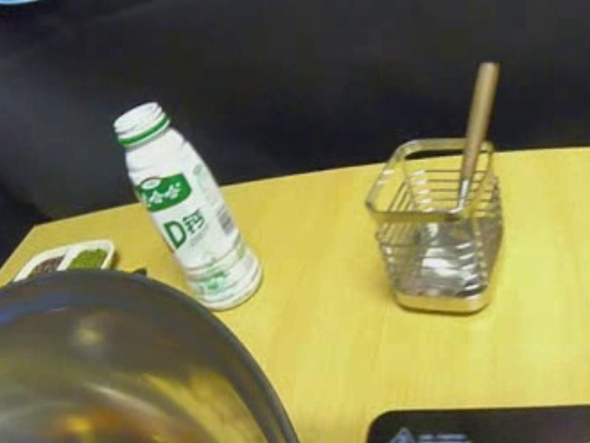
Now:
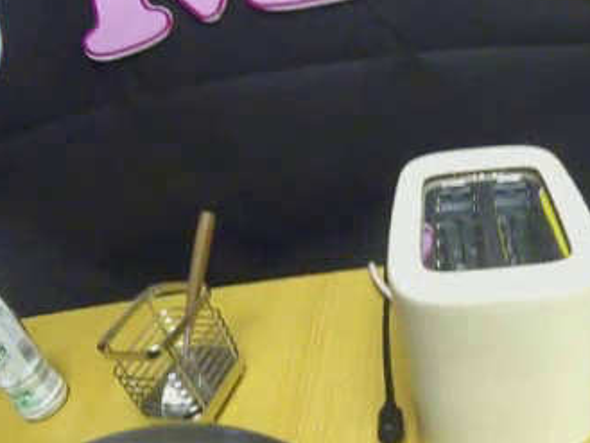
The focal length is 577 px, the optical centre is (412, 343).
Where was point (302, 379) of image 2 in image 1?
[579, 258]
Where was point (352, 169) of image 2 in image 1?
[568, 51]
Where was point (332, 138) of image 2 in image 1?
[553, 18]
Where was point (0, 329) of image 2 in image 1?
[199, 193]
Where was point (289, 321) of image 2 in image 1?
[536, 199]
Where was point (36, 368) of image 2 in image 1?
[234, 243]
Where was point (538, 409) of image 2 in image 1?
out of view
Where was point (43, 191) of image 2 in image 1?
[198, 58]
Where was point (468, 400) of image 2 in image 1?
out of view
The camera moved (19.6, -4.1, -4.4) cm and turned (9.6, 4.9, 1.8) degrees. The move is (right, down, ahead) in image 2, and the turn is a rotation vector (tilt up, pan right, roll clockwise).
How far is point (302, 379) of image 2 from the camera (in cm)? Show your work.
In image 1: (579, 258)
Lens distortion: too large to triangulate
Estimated depth ~ 51.2 cm
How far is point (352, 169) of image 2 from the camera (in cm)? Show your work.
In image 1: (568, 51)
Lens distortion: too large to triangulate
Estimated depth ~ 69.2 cm
